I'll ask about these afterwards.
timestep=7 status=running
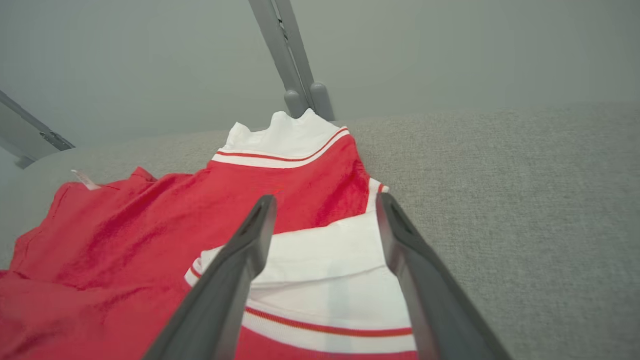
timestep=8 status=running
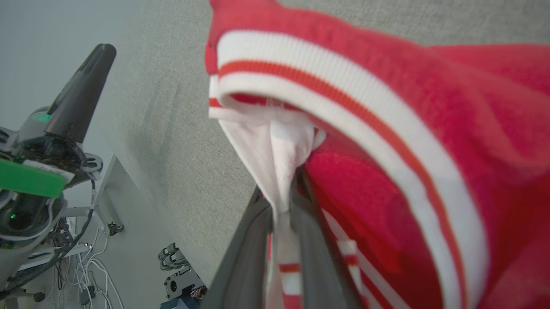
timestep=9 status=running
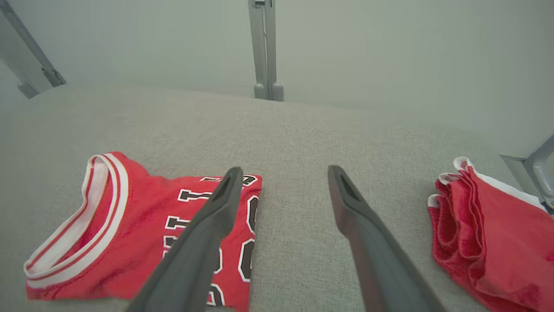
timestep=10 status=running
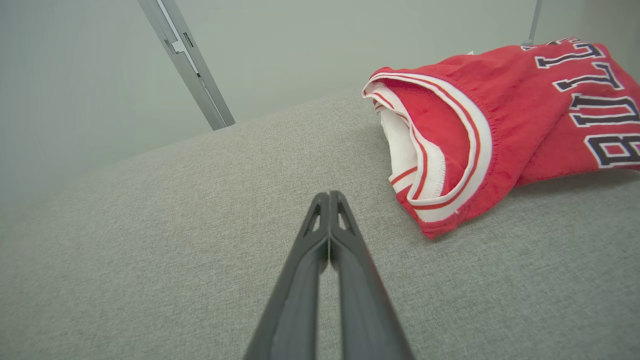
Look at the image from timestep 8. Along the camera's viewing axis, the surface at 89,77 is 16cm out.
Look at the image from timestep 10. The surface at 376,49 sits 70cm from the camera.
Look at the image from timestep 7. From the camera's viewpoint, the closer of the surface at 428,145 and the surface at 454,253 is the surface at 454,253.
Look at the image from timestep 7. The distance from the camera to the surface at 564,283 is 15cm.
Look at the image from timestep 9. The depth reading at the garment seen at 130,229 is 22cm.
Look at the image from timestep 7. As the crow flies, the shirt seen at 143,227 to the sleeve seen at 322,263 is 19cm.
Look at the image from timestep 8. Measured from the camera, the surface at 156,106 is 24cm away.
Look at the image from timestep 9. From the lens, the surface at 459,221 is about 21cm away.
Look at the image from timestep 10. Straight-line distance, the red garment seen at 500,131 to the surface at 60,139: 105cm.
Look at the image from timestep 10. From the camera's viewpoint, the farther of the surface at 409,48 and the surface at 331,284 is the surface at 409,48.
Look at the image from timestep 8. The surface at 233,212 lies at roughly 16cm from the camera.
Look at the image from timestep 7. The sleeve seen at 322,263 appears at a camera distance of 17cm.
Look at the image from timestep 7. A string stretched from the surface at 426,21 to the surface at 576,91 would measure 34cm.
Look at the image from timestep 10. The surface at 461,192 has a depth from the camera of 17cm.
